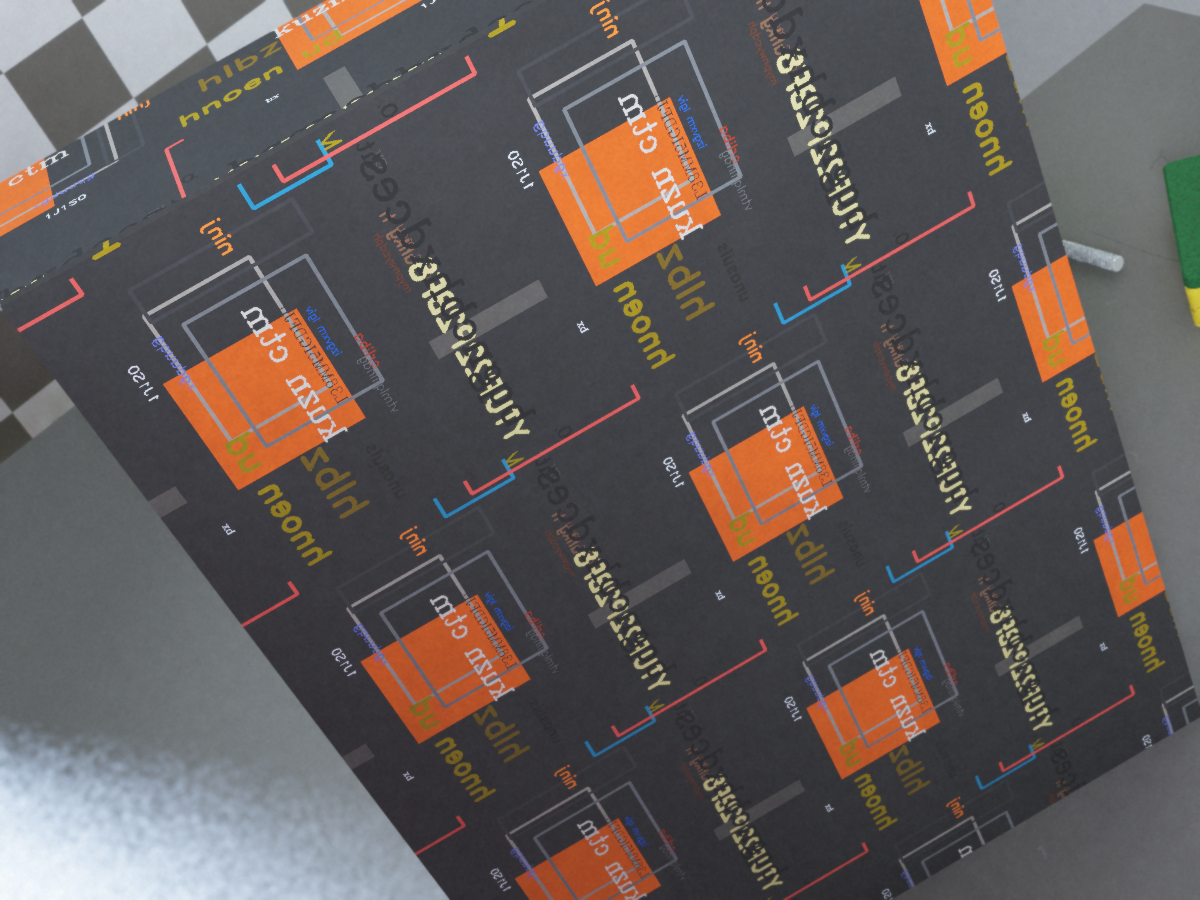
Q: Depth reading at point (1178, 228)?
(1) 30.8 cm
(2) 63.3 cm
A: (2) 63.3 cm
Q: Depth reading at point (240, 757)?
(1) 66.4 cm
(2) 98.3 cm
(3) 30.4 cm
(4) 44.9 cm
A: (1) 66.4 cm
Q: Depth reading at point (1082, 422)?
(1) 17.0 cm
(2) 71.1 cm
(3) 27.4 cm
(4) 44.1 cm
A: (4) 44.1 cm
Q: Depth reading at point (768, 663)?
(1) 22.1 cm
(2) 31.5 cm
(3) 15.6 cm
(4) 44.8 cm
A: (4) 44.8 cm
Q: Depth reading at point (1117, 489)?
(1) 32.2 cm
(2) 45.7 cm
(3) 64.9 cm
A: (2) 45.7 cm
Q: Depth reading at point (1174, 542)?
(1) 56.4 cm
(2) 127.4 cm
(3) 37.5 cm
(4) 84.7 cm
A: (1) 56.4 cm
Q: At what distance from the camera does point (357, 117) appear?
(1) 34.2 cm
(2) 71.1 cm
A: (1) 34.2 cm
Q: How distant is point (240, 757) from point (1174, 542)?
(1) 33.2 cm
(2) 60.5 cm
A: (1) 33.2 cm
